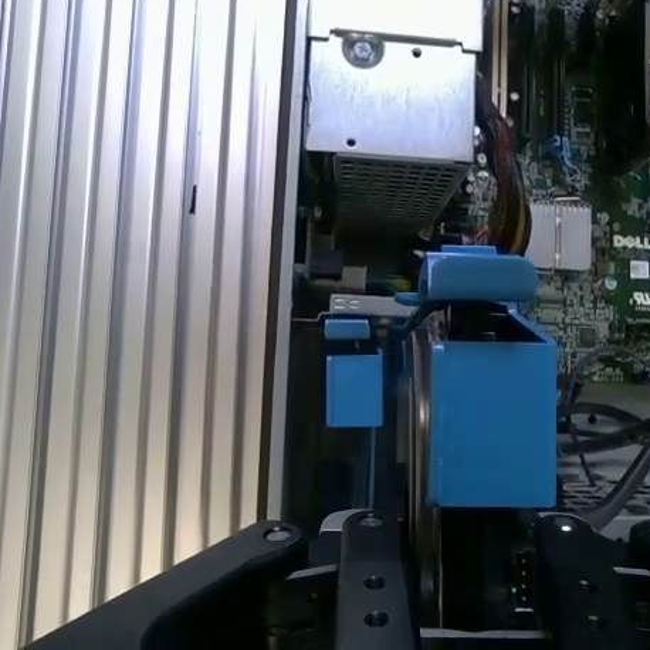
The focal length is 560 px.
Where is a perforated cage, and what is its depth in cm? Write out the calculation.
Location: (399, 196)
Opposite edges: (339, 191), (449, 198)
Apparent span = sqrt((449 - 339)^2 + (198 - 191)^2) = 110 px
Real span ≈ 5.0 cm
Distance from the camera = focal length * real span / apparent span = 560 * 5.0 / 110 = 25.5 cm
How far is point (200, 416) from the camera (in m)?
0.346
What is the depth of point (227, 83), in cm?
36.8
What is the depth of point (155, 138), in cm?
35.8
